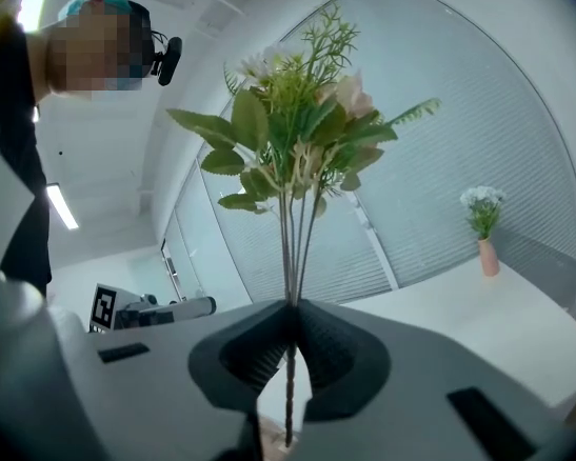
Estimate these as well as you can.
Operator: distance from camera to the point at (346, 213)? Answer in m. No need to be exact.
Robot: 0.7 metres
Operator: What distance separates the point at (260, 114) from the camera? Answer in m. No need to be exact.
Robot: 0.1 metres
Operator: Which is the closer of the two, the point at (254, 318) or the point at (164, 179)?
Robot: the point at (254, 318)
Operator: How far is the point at (172, 241) from me, looking through this camera? Answer in m. No need to be exact.
Robot: 2.4 metres
Operator: What's the 3D distance the point at (172, 241) to the point at (260, 114)? Answer in m. No need to be exact.
Robot: 3.0 metres
Operator: Taking depth into account, what's the distance between the point at (203, 253) and the point at (254, 318)? Answer in m. No need to be exact.
Robot: 1.8 metres
Operator: What's the camera's distance to the point at (203, 253)? Answer in m. No need to be exact.
Robot: 1.6 metres
